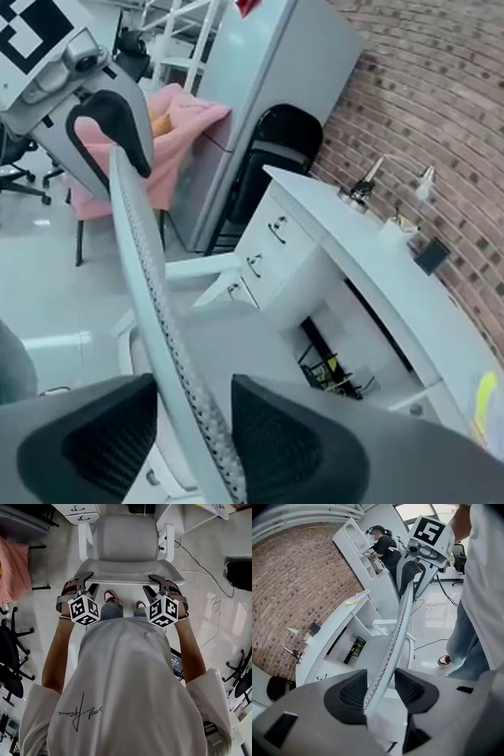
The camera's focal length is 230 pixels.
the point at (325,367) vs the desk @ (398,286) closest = the desk @ (398,286)
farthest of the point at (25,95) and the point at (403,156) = the point at (403,156)
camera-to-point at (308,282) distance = 0.981 metres
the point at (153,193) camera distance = 1.067 metres
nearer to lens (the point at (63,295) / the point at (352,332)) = the point at (63,295)
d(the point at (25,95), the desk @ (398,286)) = 0.812 metres
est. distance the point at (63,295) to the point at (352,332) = 1.397 metres
